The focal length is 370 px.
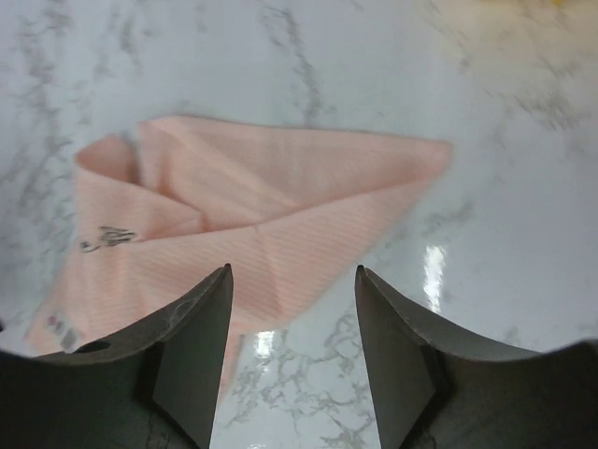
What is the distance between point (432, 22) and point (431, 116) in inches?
2.51

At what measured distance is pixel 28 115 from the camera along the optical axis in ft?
1.139

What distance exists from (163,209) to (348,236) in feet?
0.513

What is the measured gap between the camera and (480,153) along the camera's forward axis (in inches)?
9.71

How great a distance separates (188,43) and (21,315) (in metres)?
0.315

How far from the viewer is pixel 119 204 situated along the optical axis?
29.7cm

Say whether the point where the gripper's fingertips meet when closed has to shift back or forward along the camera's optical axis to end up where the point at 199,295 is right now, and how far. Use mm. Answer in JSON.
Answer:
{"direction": "back", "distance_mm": 37}

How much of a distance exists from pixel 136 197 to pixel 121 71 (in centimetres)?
11.4

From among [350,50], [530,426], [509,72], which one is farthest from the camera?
[350,50]

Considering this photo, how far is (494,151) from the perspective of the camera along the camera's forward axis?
0.801ft

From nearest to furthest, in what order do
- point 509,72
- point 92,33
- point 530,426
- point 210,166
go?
point 530,426 → point 509,72 → point 210,166 → point 92,33

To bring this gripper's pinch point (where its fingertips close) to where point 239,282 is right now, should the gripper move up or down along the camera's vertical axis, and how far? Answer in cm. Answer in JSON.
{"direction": "down", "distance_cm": 2.6}

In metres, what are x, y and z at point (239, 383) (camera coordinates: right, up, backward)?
(-0.049, -0.133, -0.307)

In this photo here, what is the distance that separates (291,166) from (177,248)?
11.9cm

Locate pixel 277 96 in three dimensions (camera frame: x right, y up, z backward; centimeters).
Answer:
(-1.5, 9.9, -28.1)

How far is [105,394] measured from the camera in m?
0.053

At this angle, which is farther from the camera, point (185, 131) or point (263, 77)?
point (185, 131)

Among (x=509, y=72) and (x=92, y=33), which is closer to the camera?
(x=509, y=72)

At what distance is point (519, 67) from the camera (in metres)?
0.237

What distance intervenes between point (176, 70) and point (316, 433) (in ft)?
1.045

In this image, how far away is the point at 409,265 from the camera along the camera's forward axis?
0.866ft

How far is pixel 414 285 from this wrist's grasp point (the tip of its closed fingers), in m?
0.146

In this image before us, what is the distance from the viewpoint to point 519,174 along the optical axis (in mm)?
241

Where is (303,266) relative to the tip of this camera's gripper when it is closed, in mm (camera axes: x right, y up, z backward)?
(7, -11, -136)

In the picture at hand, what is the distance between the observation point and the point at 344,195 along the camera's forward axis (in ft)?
0.895

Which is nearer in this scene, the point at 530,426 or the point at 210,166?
the point at 530,426

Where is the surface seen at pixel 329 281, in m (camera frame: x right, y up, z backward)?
(0.025, -0.042, -0.280)
